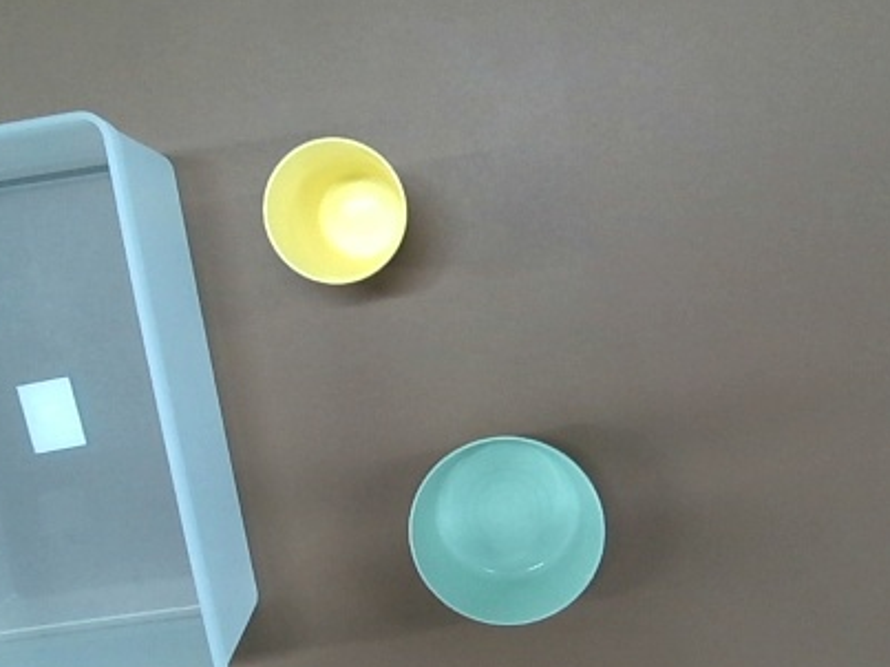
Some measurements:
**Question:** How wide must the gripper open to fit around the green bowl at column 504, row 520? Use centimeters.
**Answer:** Somewhere near 12.3 cm.

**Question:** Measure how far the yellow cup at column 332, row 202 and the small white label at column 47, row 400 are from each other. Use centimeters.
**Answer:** About 23.0 cm apart.

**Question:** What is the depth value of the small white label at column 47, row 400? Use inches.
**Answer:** Its depth is about 21.9 in.

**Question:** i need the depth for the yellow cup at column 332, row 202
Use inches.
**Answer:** 20.8 in, roughly.

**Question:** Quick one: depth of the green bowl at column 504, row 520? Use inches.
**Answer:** Roughly 22.3 in.

